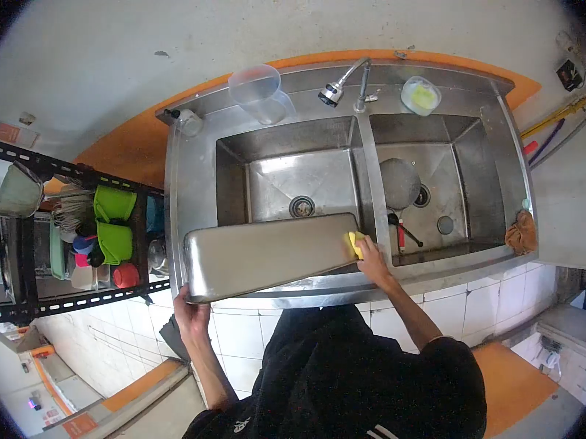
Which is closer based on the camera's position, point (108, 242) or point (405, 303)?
point (405, 303)

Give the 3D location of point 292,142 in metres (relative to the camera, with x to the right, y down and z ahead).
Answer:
(-0.004, -0.320, 0.898)

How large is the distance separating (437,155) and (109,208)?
1375mm

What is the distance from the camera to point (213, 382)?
1.060 feet

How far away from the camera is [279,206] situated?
3.313 ft

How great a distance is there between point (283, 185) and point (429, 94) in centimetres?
72.7

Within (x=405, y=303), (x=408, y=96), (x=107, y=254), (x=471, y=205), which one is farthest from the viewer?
(x=471, y=205)

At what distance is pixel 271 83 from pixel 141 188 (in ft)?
1.94

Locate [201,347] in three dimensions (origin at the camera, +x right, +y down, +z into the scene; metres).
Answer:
(-0.168, 0.234, 0.337)

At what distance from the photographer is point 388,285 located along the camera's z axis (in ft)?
1.70

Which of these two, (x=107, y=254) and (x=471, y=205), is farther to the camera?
(x=471, y=205)

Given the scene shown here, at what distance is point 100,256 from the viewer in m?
0.52

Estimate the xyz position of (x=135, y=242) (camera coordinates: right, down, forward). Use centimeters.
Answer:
(-56.7, 8.2, 65.9)

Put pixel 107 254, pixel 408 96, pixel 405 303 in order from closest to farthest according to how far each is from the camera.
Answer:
pixel 405 303
pixel 107 254
pixel 408 96

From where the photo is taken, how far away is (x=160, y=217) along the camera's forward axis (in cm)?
73.4

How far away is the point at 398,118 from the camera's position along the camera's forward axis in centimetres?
87.6

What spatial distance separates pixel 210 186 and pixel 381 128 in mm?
751

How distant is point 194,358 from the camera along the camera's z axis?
0.33 metres

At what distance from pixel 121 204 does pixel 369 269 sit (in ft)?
2.72

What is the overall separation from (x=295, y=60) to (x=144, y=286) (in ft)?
2.93

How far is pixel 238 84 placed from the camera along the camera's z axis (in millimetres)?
624

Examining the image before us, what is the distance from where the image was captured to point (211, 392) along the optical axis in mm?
317
